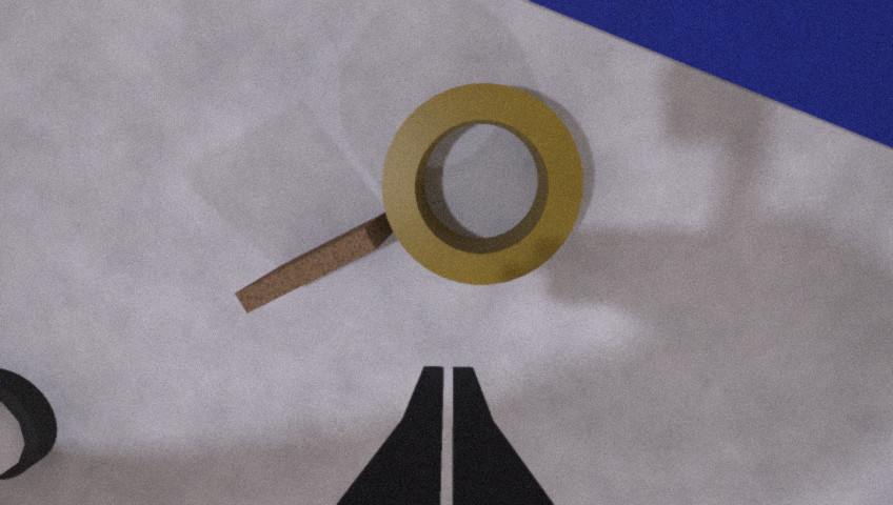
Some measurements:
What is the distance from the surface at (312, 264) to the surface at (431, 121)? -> 10.4 cm
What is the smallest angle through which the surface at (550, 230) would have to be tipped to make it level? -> 0 degrees
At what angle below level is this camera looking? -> 77 degrees
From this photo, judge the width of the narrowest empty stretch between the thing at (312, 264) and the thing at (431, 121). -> 0.8 cm
